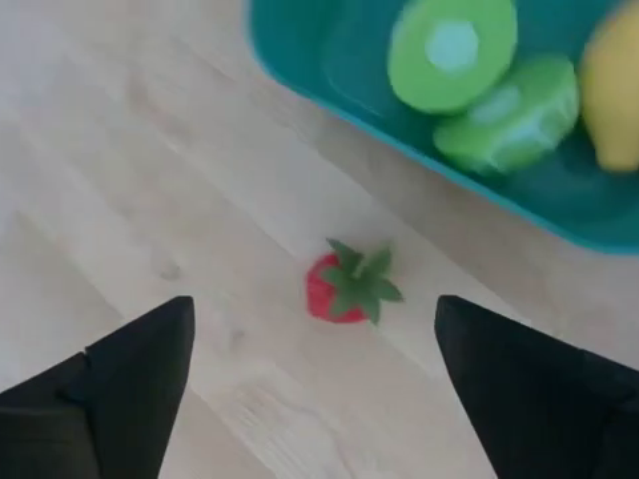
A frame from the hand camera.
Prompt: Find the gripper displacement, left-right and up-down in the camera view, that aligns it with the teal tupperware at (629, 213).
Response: right by 0.114 meters and up by 0.014 meters

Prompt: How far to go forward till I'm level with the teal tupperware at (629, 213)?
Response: roughly 0.050 meters

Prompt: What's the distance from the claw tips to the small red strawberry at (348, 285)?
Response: roughly 0.064 meters

